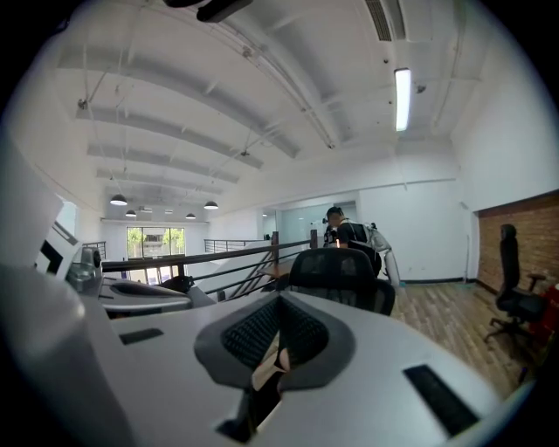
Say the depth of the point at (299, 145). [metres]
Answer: 3.250 metres
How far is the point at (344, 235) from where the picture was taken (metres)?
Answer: 1.261 metres
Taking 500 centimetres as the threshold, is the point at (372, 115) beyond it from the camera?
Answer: No
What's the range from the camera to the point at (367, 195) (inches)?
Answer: 104.4 inches
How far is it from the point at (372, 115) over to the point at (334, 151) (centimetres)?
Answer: 131.1 centimetres
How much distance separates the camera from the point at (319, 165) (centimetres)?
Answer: 339.3 centimetres
